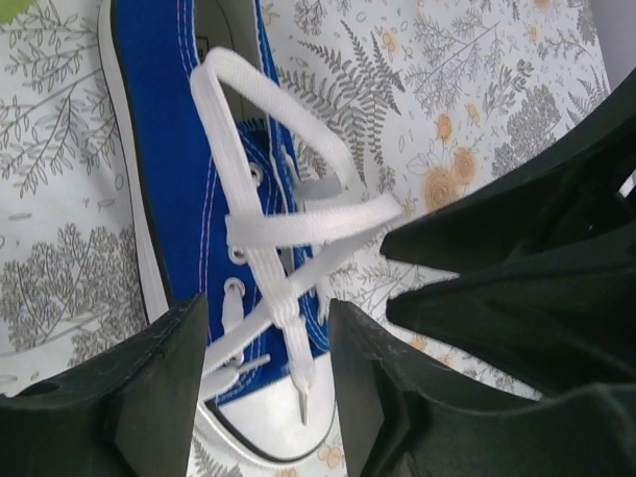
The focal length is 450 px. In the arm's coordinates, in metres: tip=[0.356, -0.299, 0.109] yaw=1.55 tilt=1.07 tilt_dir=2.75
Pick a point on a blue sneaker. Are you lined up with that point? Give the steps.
Blue sneaker: at (251, 231)
Where the gripper would land if lowered straight down: (166, 304)
Gap right in the picture ≈ -0.012 m (measured parallel to the ground, though from here the point appears right of the landing spot)
Gap up in the picture ≈ 0.024 m
Picture right, in the arm's axes = (cos(yaw), sin(yaw)) = (cos(1.55), sin(1.55)) = (0.021, 1.000)
Picture up, in the arm's axes = (-sin(yaw), cos(yaw)) = (-1.000, 0.021)
Move = gap right * picture right + gap up * picture up = -0.012 * (0.021, 1.000) + 0.024 * (-1.000, 0.021) = (-0.024, -0.011) m
Goal = tip + move = (0.356, -0.299) + (-0.024, -0.011) = (0.332, -0.310) m
Distance to move = sqrt((-0.024)^2 + (-0.011)^2) = 0.026 m
Lined up (within 0.02 m)? 0.026 >= 0.02, so no
